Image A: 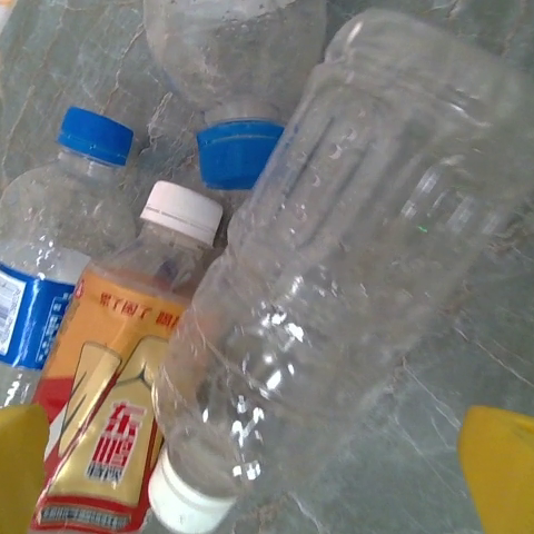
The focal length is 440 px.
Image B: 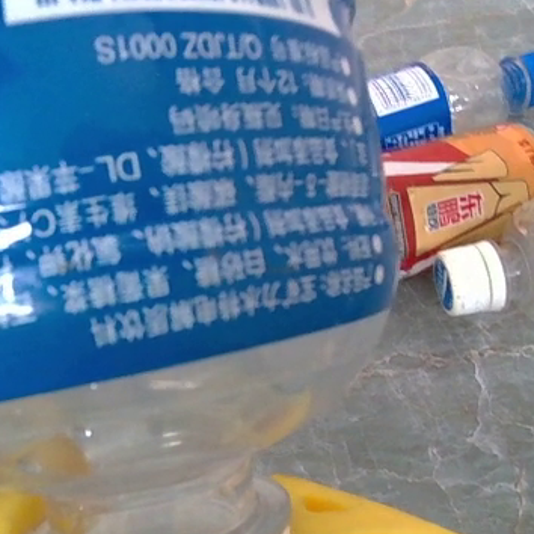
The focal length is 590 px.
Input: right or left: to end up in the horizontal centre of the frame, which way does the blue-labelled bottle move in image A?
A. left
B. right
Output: B
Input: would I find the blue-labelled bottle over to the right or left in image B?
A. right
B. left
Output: A
